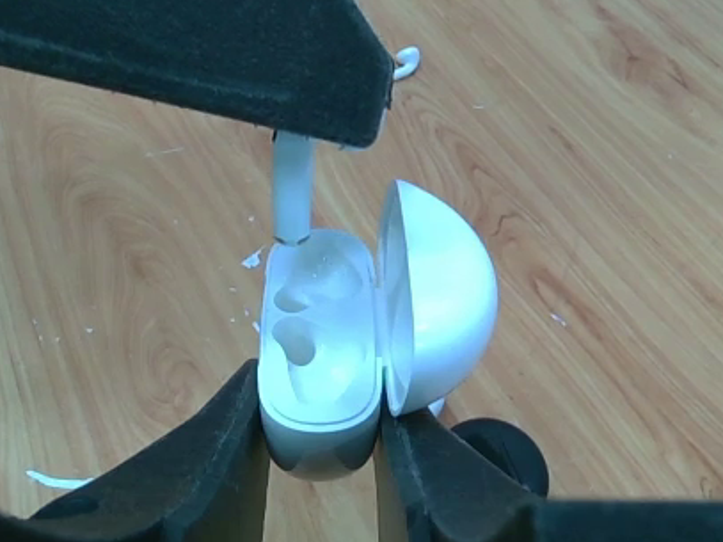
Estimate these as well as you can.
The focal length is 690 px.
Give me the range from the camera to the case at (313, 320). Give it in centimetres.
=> ~12 centimetres
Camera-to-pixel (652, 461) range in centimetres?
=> ~31 centimetres
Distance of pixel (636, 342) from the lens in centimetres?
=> ~35 centimetres
